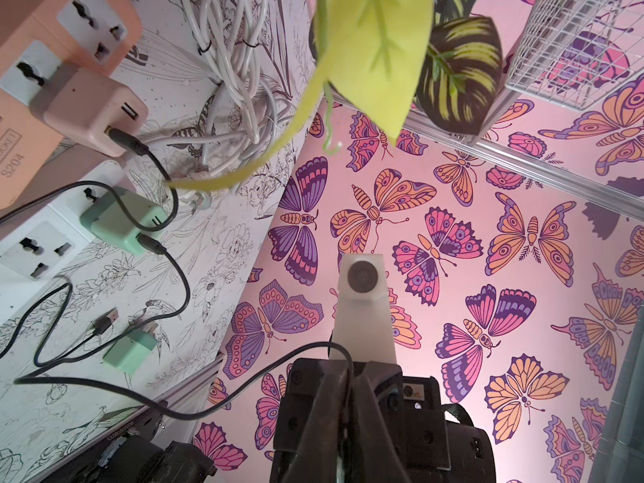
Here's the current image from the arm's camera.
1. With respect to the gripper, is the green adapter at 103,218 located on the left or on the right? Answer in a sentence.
To bring the tool in line with the green adapter at 103,218, nudge it left.
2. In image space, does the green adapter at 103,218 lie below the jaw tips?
No.
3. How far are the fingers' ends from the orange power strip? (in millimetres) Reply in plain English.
Straight-line range from the fingertips to the orange power strip: 250 mm.
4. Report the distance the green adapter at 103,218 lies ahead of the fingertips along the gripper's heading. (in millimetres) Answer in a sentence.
Measured along the approach axis, the fingertips are short of the green adapter at 103,218 by 138 mm.
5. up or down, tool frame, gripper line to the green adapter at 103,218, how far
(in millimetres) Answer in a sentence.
In the eye-in-hand camera, the up/down gap between the gripper's aim and the green adapter at 103,218 is 2 mm up.
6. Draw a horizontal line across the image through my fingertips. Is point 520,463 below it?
Yes.
